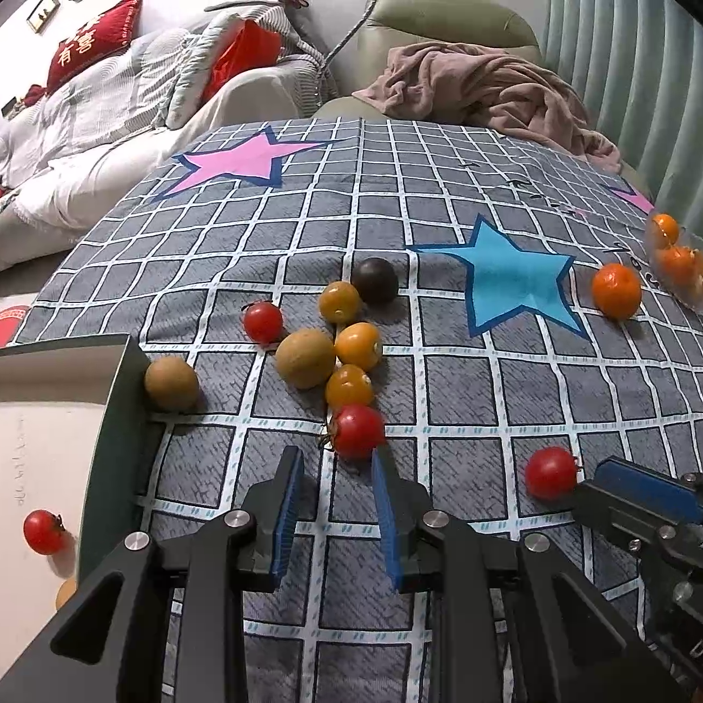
Input: If the red tomato at 358,431 rolls and bumps the orange at 615,289, does the orange at 615,289 get pushed left or right as the camera sees it?
Output: Right.
Input: With the camera turned upside down around its lens axis, which side of the red tomato at 358,431 would the orange at 615,289 be on, left or right?
Output: Left.
Input: If the robot grabbed at the view's centre and missed the checked cloth at 497,378, which way should the next attempt move, right or left?
Output: Right.
